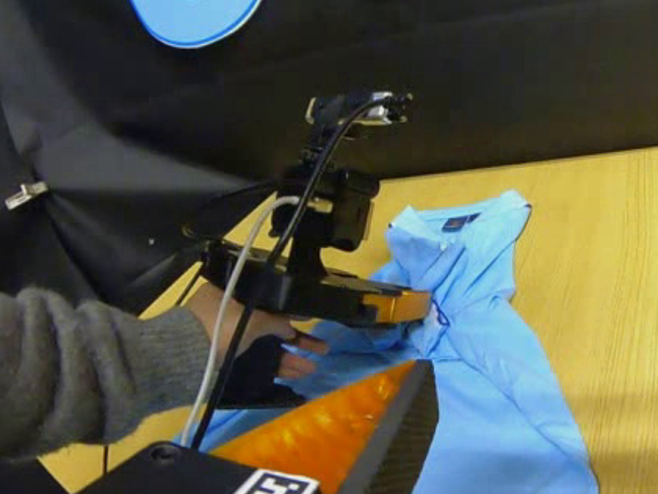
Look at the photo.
**Please report the distance between the lens and the shirt at [488, 449]. Answer in centimeters. Digits only.**
31.8

**Would you say the spot at pixel [248, 350] sits under 68 centimetres away from the camera? Yes or no?**
Yes.

**From the camera's point of view, is the spot at pixel [234, 165] or the spot at pixel [263, 55] farther away?**
spot at pixel [234, 165]

**What's the z-distance of the spot at pixel [585, 463] from the camera in centimeters? Digits only.**
26.6

**what depth is the spot at pixel [527, 454] at
Answer in centimeters. Digits only.**
29.6

**What distance is the spot at pixel [572, 342] from the camera at in centimeters? Digits only.**
35.4

**How far would I have to move to get from the shirt at [488, 449] to the spot at pixel [234, 165] in a straight line in centimeters? Digits only.**
70.8

